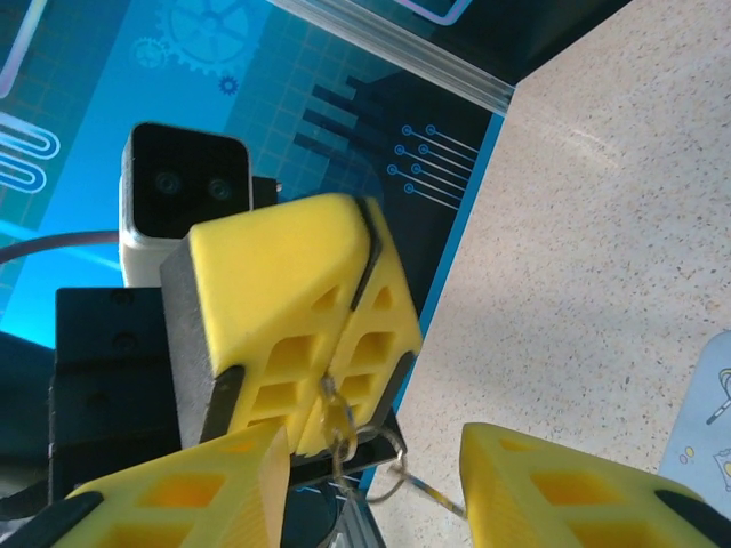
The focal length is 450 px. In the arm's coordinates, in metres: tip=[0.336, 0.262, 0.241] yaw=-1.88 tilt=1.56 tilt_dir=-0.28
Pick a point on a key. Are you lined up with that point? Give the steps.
Key: at (334, 425)
Going straight down, the gripper lands at: (373, 444)
Gap right in the image ≈ -0.008 m
Gap up in the image ≈ 0.010 m
Image right, in the arm's axes = (cos(yaw), sin(yaw)) = (cos(-1.88), sin(-1.88)) = (-0.304, -0.953)
Image up, in the arm's axes = (-sin(yaw), cos(yaw)) = (0.953, -0.304)
Move = gap right × image right + gap up × image up = -0.008 × (-0.304, -0.953) + 0.010 × (0.953, -0.304) = (0.012, 0.005) m
Goal = tip + move = (0.336, 0.262) + (0.012, 0.005) = (0.348, 0.267) m
Length of the move = √(0.012² + 0.005²) = 0.013 m
Lined up (within 0.02 m)? 0.013 < 0.02, so yes
